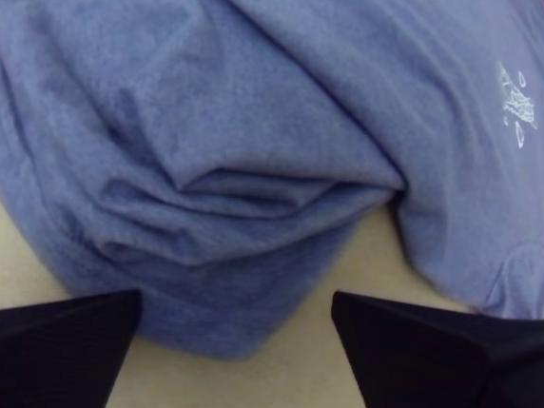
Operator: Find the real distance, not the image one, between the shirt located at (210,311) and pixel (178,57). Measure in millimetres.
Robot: Somewhere around 94 mm.
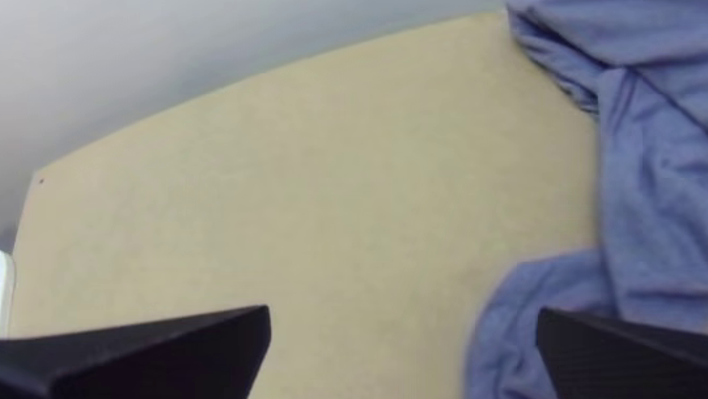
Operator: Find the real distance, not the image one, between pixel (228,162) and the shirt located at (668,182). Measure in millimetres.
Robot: Somewhere around 368 mm.
